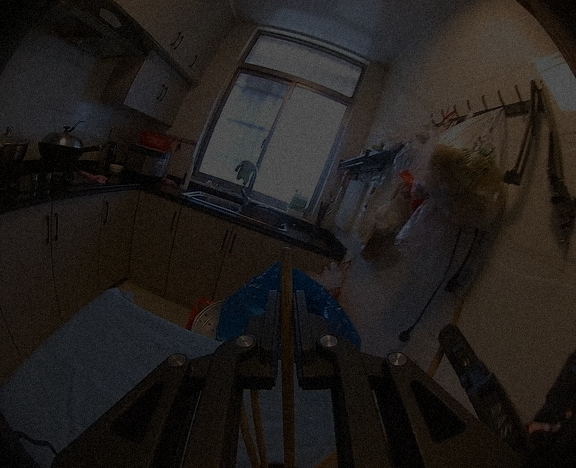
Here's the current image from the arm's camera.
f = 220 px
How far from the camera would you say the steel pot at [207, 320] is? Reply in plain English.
The steel pot at [207, 320] lies at roughly 737 millimetres from the camera.
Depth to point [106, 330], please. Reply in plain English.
The distance between the lens and point [106, 330] is 288 millimetres.
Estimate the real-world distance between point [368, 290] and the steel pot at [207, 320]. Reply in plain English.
The distance from point [368, 290] to the steel pot at [207, 320] is 682 millimetres.
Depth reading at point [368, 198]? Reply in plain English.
In camera coordinates, point [368, 198] has a depth of 1133 millimetres.
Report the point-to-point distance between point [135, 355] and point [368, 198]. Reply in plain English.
The straight-line distance between point [135, 355] and point [368, 198] is 1189 millimetres.
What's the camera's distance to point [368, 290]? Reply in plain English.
The distance between the lens and point [368, 290] is 915 millimetres.
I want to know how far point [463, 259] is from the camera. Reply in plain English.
Point [463, 259] appears at a camera distance of 448 millimetres.
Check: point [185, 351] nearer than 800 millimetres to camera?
Yes
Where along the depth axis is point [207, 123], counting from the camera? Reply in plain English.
From the lens, point [207, 123] is about 1683 millimetres away.
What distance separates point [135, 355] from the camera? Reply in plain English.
Point [135, 355] appears at a camera distance of 283 millimetres.
